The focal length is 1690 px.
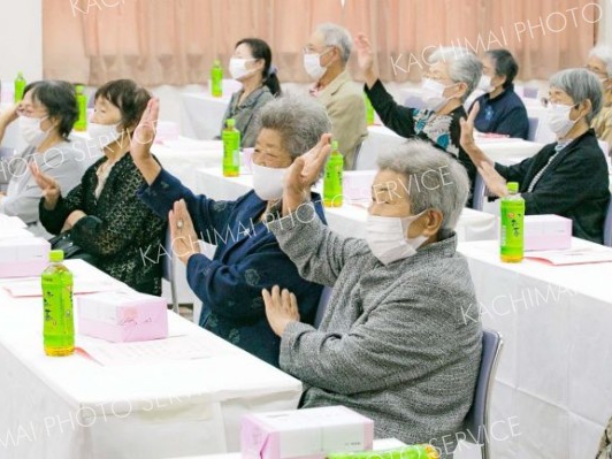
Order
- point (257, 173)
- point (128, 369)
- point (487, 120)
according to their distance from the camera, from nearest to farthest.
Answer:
point (128, 369), point (257, 173), point (487, 120)

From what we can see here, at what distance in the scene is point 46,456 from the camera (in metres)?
3.11

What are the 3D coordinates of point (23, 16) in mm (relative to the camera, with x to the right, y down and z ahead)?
(-1694, -1277, 10122)

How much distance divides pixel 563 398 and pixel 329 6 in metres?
7.40

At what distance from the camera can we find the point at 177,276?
6613 mm

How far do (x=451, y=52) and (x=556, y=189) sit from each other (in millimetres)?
1769

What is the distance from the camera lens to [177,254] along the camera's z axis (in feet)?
13.7

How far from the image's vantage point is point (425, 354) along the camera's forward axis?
321cm

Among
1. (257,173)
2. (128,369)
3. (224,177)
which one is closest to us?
(128,369)

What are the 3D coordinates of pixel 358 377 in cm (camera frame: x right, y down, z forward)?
(10, 29, 325)

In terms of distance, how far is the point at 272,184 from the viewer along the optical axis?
13.2 feet

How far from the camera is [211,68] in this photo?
10780 mm

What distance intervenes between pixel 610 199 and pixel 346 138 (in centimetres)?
231

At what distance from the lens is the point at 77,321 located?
11.6 ft

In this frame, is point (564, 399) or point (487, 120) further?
point (487, 120)

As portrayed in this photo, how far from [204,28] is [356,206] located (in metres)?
5.32

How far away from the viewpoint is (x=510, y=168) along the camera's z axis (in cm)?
591

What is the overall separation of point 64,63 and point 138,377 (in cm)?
742

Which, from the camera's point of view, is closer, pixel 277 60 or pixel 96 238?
pixel 96 238

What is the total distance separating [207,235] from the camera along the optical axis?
4587mm

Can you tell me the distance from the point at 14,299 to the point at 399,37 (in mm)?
7856

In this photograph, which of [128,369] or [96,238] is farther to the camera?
[96,238]

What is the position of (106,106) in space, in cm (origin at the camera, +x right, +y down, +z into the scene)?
(-65, -40, 547)
